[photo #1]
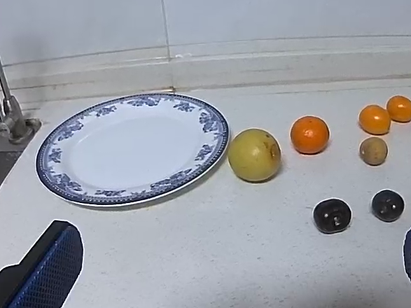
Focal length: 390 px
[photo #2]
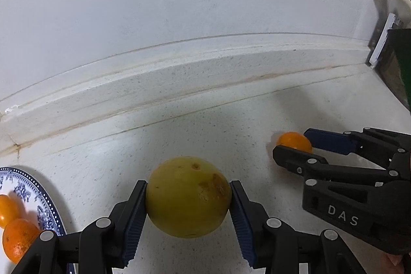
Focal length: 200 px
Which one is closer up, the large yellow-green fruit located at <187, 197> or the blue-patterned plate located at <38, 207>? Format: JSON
{"answer": "large yellow-green fruit"}
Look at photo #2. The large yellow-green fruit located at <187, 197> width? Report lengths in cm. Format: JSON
{"answer_cm": 4.3}
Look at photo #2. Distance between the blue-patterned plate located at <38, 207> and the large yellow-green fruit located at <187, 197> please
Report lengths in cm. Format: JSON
{"answer_cm": 14.3}
